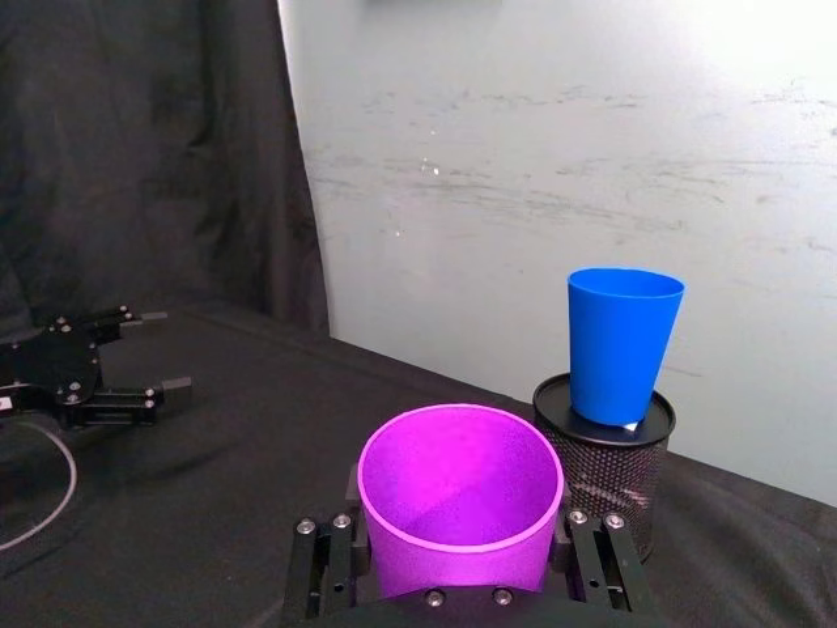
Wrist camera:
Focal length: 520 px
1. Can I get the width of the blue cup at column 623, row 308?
5.1 centimeters
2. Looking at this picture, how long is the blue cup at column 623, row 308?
9.7 centimeters
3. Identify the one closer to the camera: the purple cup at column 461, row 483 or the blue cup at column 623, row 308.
The purple cup
